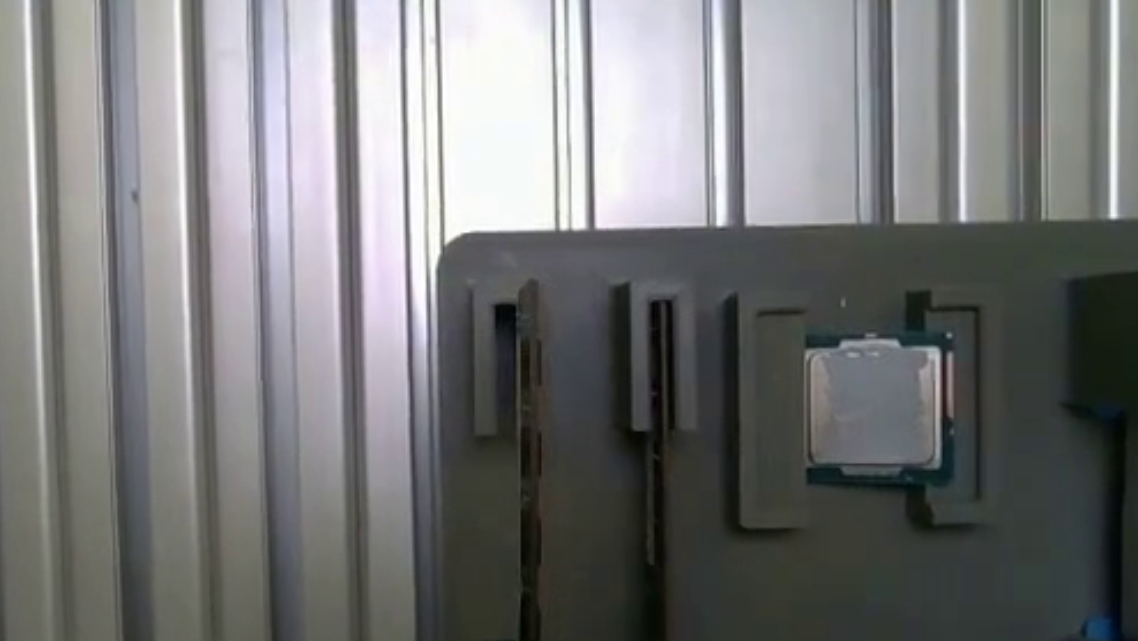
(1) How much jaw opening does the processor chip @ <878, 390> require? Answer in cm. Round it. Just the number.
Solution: 3
